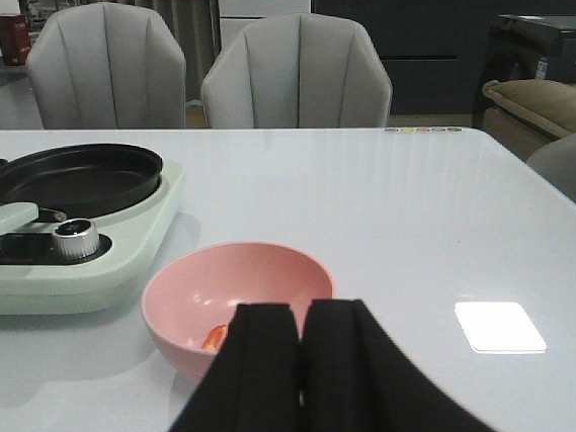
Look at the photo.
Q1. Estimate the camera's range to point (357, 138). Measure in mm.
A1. 850 mm from the camera.

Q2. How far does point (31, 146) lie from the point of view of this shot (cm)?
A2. Maybe 82.2 cm.

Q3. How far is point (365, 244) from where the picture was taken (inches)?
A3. 20.8 in from the camera.

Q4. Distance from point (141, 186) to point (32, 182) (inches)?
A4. My estimate is 5.7 in.

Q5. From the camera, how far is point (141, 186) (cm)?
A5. Point (141, 186) sits about 46.5 cm away.

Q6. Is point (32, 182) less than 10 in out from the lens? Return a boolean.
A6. False

